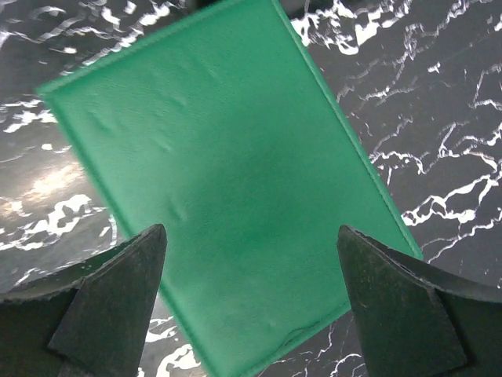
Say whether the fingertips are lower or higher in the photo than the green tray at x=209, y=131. In the photo, the fingertips appear lower than the green tray at x=209, y=131.
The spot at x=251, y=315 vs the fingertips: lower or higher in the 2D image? In the 2D image, the spot at x=251, y=315 appears lower than the fingertips.
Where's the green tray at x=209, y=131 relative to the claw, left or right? Left, I think.
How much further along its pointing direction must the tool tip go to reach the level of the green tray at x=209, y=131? 3.2 in from the fingertips.
